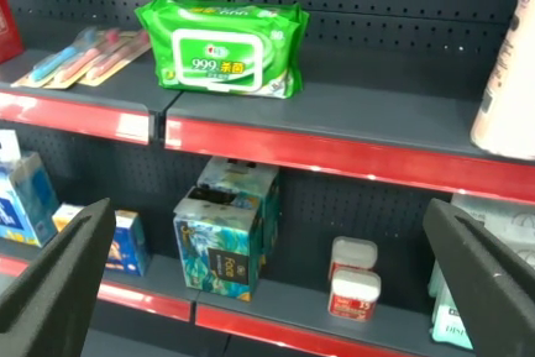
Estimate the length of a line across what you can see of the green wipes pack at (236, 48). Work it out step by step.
Physical size ≈ 18.4 cm
Edge pixels: (152, 44), (296, 51)
Size in pixels = sqrt((296 - 152)^2 + (51 - 44)^2) = 144 px
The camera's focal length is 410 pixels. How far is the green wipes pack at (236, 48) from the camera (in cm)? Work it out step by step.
Depth = focal length * physical size / size in pixels = 410 * 18.4 / 144 = 52.4 cm
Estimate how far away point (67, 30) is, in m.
0.720
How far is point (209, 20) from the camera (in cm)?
48.4
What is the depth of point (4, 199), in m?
0.779
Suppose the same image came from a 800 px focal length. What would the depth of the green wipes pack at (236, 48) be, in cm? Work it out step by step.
Depth = focal length * physical size / size in pixels = 800 * 18.4 / 144 = 102.2 cm
